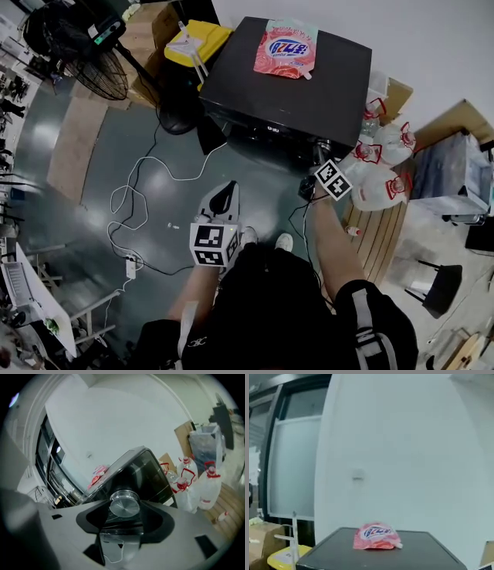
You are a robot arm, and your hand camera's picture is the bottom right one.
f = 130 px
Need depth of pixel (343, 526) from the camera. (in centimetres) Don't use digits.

one hundred four centimetres

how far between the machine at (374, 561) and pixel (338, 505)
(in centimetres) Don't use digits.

seventy-seven centimetres

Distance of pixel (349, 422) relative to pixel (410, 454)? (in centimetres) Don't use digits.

fifty-nine centimetres

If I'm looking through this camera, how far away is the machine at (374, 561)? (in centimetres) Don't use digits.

thirty-six centimetres

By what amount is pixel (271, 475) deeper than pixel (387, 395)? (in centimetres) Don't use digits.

thirty-five centimetres

